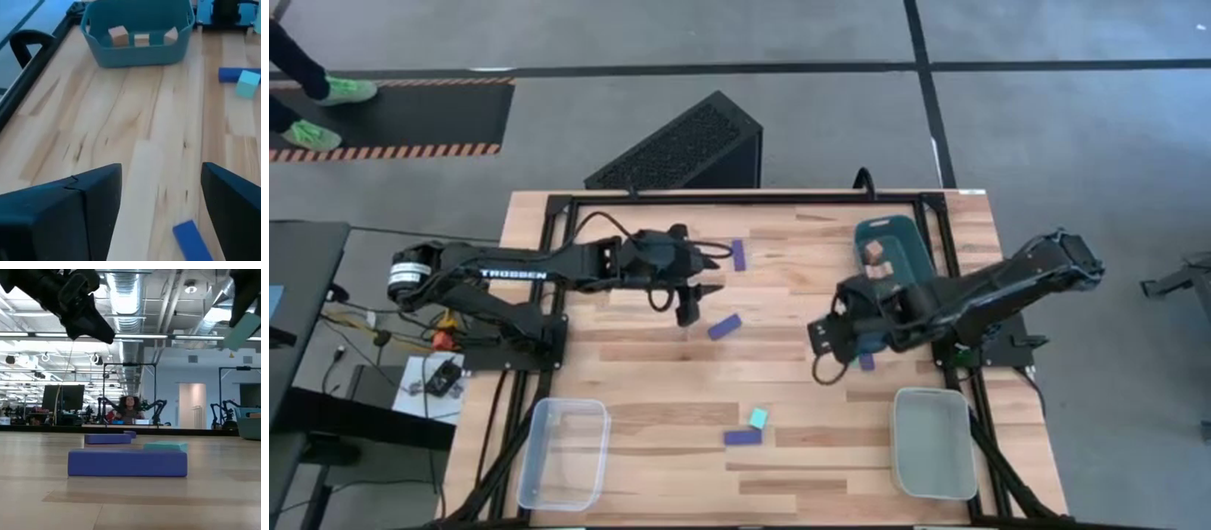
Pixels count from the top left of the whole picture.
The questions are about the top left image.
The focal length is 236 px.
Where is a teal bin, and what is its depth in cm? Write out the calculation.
Location: (137, 49)
Endpoints: (82, 33), (190, 33)
Apparent span = 190 − 82 = 108 px
Physical span ≈ 18.8 cm
Distance from the camera = focal length × physical span / apparent span = 236 × 18.8 / 108 = 41.1 cm
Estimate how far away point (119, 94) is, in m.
0.421
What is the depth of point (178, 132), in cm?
36.1
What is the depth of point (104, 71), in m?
0.463
